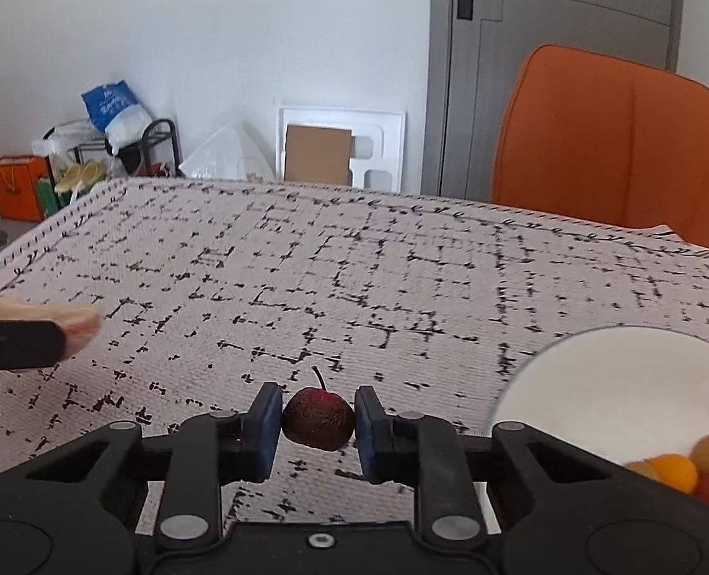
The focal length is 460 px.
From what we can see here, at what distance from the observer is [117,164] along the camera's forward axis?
172.9cm

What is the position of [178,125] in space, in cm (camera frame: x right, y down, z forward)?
(-72.2, -67.5, 174.5)

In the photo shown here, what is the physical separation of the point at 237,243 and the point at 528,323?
0.736 ft

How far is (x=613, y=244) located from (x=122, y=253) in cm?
42.3

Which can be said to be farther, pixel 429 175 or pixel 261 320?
pixel 429 175

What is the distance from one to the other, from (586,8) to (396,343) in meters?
1.53

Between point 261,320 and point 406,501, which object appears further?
point 261,320

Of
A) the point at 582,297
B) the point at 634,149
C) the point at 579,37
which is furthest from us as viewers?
the point at 579,37

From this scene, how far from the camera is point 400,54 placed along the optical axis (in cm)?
143.9

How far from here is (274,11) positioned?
1.43 meters

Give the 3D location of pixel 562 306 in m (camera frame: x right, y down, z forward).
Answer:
(0.141, 0.013, 0.292)

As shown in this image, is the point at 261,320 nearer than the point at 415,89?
Yes

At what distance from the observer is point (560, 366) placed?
0.20 m

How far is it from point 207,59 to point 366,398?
1.80 meters

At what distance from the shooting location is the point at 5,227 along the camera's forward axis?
6.523 feet

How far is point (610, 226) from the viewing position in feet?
1.33

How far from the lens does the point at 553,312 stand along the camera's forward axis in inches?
11.26

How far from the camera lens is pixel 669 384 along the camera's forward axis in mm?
202

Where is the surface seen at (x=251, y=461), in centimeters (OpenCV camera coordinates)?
(-2.1, 3.6, 8.9)

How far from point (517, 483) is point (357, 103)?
64.82 inches

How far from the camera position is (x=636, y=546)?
47mm

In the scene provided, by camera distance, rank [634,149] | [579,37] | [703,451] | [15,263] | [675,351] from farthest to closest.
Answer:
[579,37], [634,149], [15,263], [675,351], [703,451]

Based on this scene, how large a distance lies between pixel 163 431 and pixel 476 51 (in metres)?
1.53
